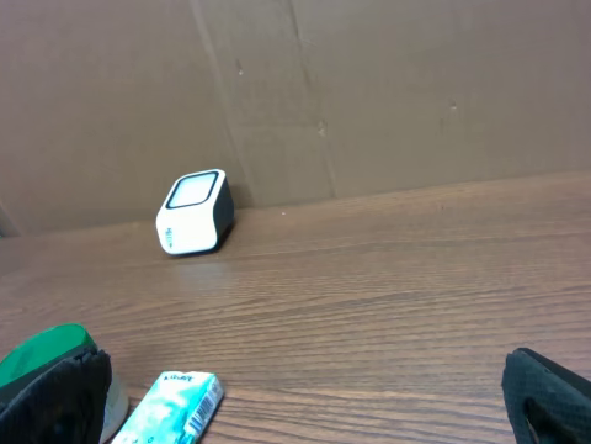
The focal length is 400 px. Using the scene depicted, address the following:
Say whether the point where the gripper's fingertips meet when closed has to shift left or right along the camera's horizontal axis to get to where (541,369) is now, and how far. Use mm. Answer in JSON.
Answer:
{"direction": "right", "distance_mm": 47}

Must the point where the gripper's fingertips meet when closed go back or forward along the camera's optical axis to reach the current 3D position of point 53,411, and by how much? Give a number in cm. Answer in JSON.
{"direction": "back", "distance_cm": 2.2}

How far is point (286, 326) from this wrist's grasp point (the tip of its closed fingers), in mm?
316

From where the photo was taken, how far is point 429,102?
1.829ft

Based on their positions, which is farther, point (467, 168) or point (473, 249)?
point (467, 168)

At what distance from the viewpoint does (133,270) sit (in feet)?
1.981

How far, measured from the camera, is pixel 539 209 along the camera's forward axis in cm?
47.6

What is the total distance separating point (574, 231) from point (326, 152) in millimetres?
354

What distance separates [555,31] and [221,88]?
1.533ft

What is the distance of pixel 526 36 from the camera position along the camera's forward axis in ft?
1.601

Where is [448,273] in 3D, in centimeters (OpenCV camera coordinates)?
(16.2, 5.4, 41.2)

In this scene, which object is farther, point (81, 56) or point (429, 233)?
point (81, 56)

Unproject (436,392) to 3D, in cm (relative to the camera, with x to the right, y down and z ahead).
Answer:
(10.4, 12.6, 28.9)

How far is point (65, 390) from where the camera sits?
77mm

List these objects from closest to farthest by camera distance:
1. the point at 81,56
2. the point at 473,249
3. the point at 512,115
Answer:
the point at 473,249
the point at 512,115
the point at 81,56

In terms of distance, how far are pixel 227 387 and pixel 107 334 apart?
198mm

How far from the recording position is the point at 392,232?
1.694 feet

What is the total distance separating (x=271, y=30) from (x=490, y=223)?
398mm

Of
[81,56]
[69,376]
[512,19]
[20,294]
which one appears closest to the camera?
[69,376]

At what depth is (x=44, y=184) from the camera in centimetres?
84.2

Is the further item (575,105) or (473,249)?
(575,105)

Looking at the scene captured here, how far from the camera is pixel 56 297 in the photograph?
0.588 meters

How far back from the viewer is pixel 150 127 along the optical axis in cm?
70.2

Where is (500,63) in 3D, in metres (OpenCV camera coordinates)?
(0.271, -0.209, 0.510)

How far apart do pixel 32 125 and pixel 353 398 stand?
0.788m

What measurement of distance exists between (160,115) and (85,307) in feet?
1.086

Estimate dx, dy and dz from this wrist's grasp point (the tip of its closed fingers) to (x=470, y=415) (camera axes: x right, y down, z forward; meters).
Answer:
(0.116, 0.097, 0.172)
